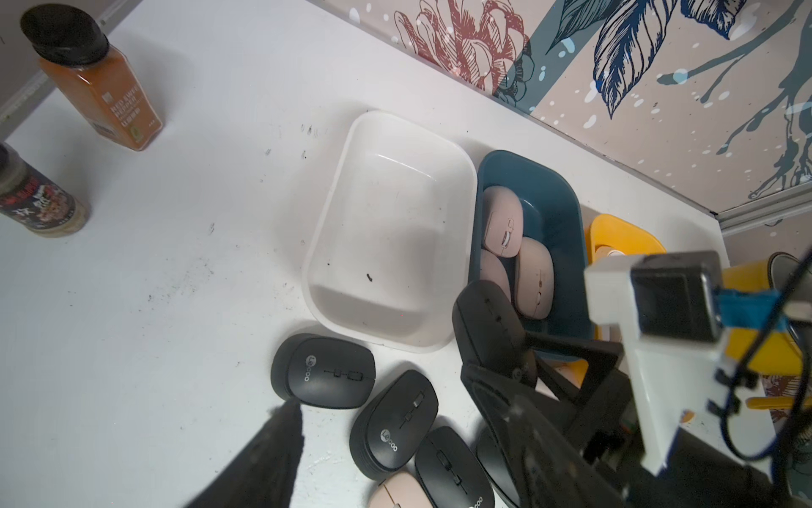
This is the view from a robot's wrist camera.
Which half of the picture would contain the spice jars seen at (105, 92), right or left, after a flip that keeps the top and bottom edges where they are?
Right
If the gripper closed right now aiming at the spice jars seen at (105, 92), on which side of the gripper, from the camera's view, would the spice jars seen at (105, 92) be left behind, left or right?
Left
